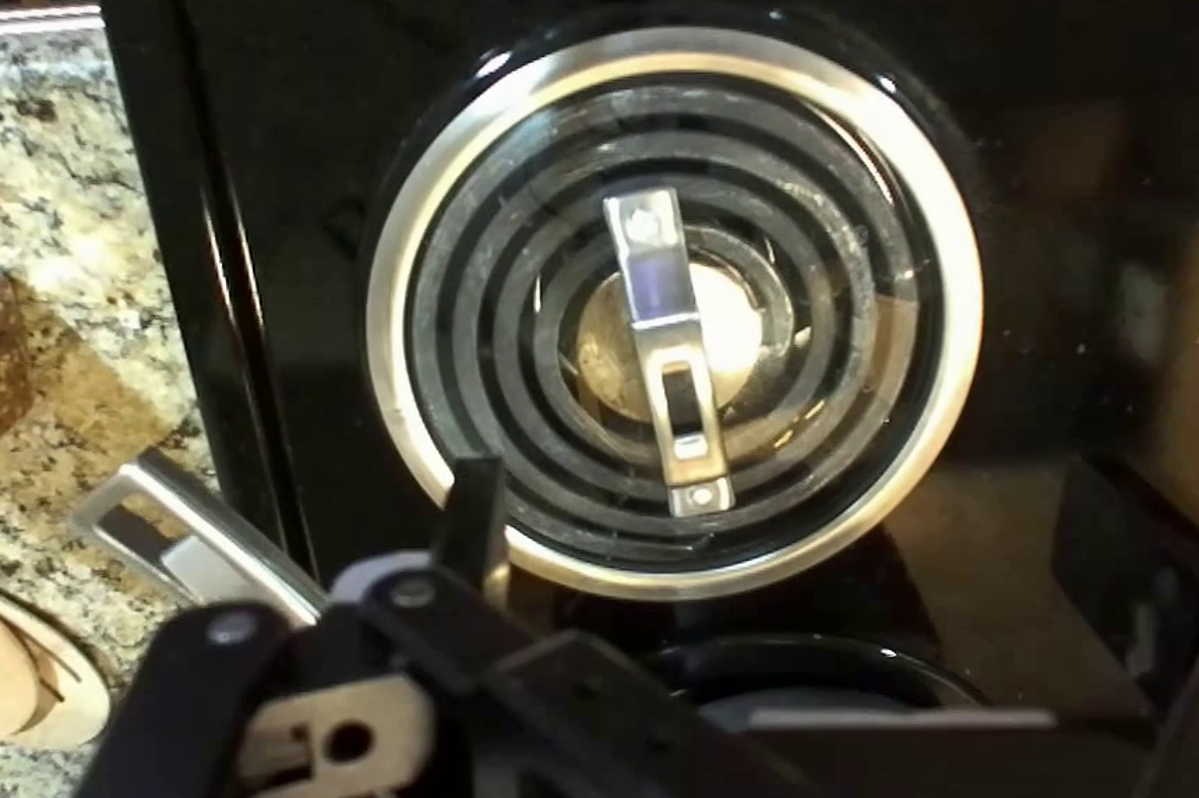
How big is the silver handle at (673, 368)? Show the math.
Physical span ≈ 9.7 cm
Endpoints: (637, 192), (704, 512)
Apparent span = √((704 − 637)² + (512 − 192)²) = 327 px
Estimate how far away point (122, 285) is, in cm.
36.0
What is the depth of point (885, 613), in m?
0.36
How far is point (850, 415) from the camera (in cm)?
31.0
